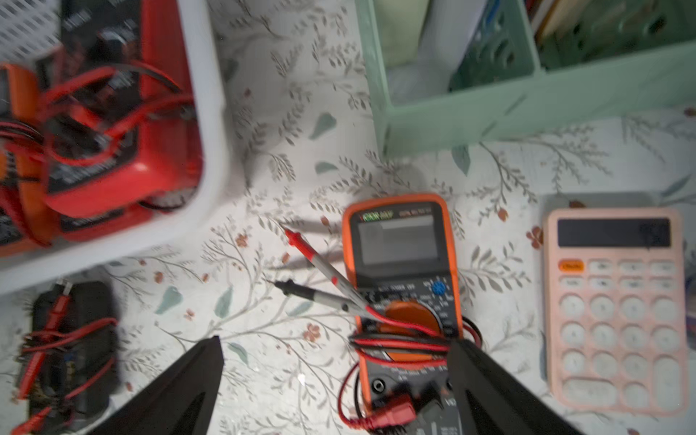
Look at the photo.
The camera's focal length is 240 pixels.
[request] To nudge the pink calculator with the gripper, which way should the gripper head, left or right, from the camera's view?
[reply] right
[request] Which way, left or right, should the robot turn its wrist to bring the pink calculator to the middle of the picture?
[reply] right
